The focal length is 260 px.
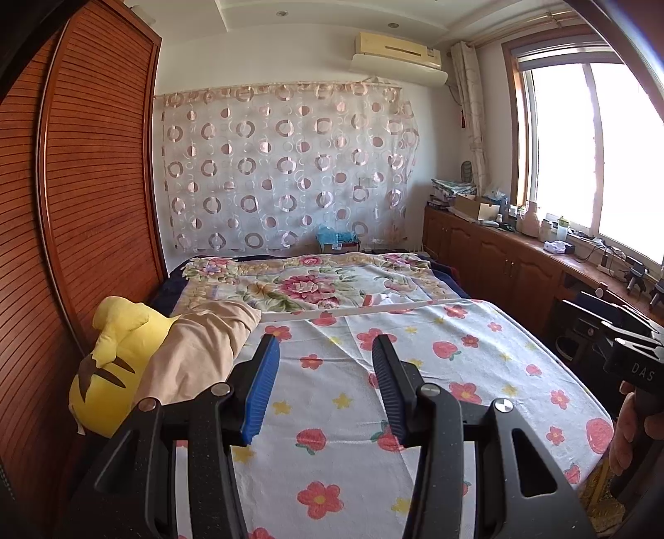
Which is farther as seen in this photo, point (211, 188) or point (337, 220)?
point (337, 220)

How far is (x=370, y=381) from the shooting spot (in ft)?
1.104

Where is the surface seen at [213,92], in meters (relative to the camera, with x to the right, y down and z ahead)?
(-0.903, -1.513, 1.517)

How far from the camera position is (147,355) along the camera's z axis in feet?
1.567

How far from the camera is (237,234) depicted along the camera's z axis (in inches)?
80.32

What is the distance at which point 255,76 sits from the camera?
1536 mm

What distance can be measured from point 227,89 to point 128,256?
1.585m

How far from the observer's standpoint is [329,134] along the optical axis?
1844mm

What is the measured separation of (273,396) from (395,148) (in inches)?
85.93

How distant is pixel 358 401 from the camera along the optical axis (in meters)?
0.304

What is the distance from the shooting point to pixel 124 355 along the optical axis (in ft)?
1.395

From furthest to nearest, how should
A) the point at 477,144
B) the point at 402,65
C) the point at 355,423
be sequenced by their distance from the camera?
the point at 477,144
the point at 402,65
the point at 355,423

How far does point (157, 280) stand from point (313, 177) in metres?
1.421

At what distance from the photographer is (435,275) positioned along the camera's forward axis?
1312 millimetres

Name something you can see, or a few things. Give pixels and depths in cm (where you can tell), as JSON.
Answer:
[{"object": "rose-patterned blanket", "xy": [299, 282], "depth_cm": 123.2}, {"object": "slatted wooden wardrobe", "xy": [91, 187]}, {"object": "yellow plush toy", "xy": [116, 365], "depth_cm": 39.3}]

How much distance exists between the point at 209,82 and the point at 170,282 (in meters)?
1.690

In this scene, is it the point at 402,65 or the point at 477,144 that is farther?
the point at 477,144

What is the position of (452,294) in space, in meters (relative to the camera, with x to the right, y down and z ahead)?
(0.609, 0.071, 1.128)
